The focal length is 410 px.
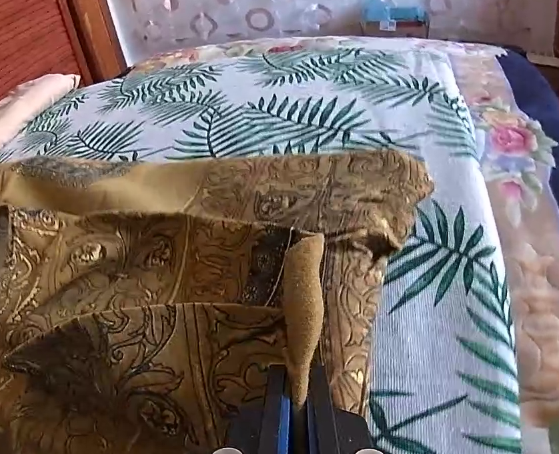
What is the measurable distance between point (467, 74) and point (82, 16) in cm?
126.9

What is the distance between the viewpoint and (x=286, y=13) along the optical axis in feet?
5.927

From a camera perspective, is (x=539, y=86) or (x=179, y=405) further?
(x=539, y=86)

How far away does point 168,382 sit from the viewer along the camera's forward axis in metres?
0.130

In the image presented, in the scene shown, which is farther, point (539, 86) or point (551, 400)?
point (539, 86)

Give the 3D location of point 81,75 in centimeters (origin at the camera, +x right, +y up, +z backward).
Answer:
(-69.8, 55.1, -128.2)

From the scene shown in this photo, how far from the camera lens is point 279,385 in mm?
100

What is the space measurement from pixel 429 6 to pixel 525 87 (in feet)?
2.875

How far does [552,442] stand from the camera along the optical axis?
30.7 cm

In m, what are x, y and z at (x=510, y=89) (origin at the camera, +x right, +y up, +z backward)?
(0.603, 0.383, -0.941)

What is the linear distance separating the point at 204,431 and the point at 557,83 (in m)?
1.988

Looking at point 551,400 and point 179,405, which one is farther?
point 551,400

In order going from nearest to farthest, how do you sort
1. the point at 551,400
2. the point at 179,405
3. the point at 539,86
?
the point at 179,405
the point at 551,400
the point at 539,86

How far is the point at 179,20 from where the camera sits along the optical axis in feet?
6.326

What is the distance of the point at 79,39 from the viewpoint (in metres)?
1.233

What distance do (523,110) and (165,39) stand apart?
1.818 meters

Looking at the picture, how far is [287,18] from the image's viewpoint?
1821mm

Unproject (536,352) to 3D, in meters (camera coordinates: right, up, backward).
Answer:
(0.296, -0.137, -0.395)

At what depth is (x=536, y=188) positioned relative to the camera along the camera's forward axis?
0.606 m

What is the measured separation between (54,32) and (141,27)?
972 mm

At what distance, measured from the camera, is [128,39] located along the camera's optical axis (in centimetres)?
204.9

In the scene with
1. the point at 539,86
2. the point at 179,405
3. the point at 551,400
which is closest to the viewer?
the point at 179,405

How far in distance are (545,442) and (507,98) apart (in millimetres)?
861
